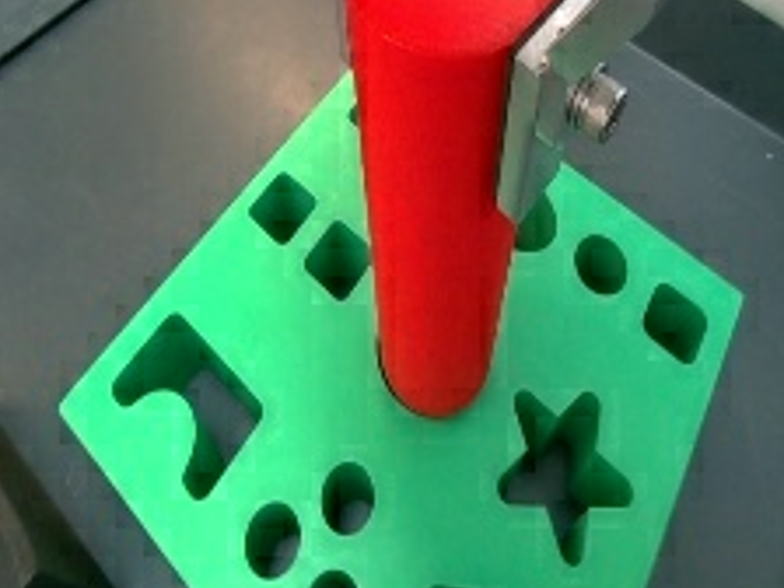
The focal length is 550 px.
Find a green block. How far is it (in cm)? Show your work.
Position in the image: (610, 348)
Edge pixels: (140, 308), (665, 521)
Size in the image = √((665 - 140)² + (521 - 308)²) = 567 px
True size ≈ 24.3 cm
Distance from the camera = focal length · true size / size in the image = 550 · 24.3 / 567 = 23.6 cm
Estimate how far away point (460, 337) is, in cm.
18.4
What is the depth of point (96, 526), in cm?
26.3
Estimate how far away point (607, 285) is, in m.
0.294
